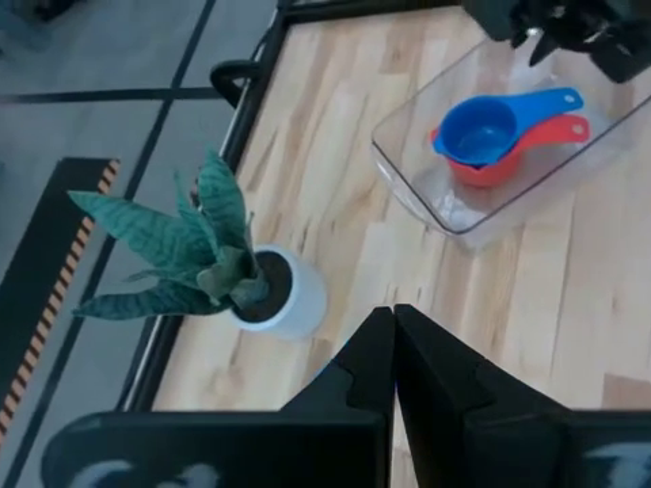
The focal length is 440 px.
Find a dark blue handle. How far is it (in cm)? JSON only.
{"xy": [537, 106], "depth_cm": 43.1}
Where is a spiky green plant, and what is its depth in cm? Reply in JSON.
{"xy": [193, 246], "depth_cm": 41.0}
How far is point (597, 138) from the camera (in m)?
0.44
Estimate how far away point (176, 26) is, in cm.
243.9
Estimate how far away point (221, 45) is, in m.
2.22
